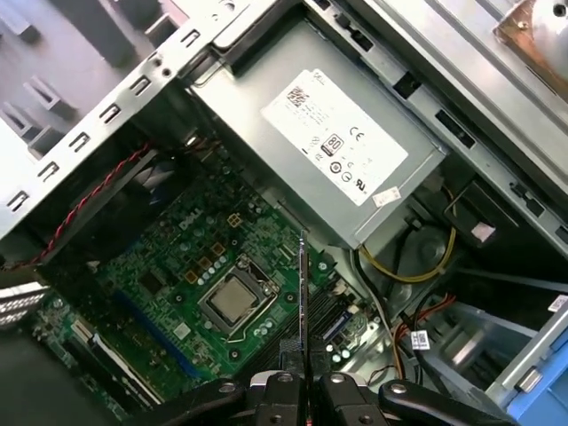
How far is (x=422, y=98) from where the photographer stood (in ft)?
0.636

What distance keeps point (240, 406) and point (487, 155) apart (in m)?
0.178

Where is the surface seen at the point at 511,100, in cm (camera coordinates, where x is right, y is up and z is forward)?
(12.1, 6.1, 18.3)

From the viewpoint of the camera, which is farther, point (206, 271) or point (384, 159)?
point (206, 271)

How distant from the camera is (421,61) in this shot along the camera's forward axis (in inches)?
7.35

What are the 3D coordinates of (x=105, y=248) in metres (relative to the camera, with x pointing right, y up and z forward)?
(-0.127, -0.022, 0.251)

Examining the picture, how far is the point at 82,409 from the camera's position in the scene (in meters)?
0.307

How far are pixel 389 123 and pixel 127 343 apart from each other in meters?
0.252

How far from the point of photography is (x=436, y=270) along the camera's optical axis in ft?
0.980

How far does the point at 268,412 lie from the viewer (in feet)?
0.301

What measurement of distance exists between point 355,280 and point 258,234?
10.4 cm

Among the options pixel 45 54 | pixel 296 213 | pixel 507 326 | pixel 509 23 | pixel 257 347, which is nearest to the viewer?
pixel 509 23

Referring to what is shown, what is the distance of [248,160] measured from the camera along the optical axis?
0.271m

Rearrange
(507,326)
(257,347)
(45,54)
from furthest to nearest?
(45,54)
(257,347)
(507,326)

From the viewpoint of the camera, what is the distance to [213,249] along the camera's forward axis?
1.085 ft

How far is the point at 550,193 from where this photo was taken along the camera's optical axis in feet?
0.605

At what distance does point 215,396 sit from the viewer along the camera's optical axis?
10.2 centimetres

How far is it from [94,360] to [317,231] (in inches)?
9.51

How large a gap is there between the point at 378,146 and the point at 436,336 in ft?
0.752

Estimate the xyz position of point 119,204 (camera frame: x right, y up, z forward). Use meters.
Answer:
(-0.103, 0.008, 0.223)

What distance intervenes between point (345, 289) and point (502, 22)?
22.6 centimetres

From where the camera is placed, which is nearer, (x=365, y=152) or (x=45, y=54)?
(x=365, y=152)

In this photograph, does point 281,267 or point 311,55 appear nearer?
point 311,55
